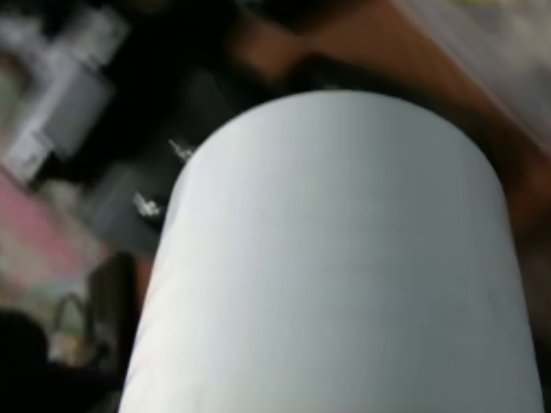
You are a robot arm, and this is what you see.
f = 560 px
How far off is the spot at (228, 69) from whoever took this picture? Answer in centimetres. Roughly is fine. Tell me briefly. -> The camera is separated from the spot at (228, 69) by 18 centimetres.
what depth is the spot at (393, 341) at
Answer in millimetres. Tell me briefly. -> The distance from the camera to the spot at (393, 341) is 67 millimetres.
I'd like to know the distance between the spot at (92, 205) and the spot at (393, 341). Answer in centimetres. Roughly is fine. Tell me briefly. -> Straight-line distance, the spot at (92, 205) to the spot at (393, 341): 13 centimetres.
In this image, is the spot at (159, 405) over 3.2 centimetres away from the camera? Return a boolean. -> true
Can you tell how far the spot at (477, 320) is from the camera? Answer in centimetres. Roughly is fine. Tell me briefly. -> Seen from the camera, the spot at (477, 320) lies at a depth of 7 centimetres.
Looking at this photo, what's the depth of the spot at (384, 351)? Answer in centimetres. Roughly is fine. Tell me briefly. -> The spot at (384, 351) has a depth from the camera of 7 centimetres.
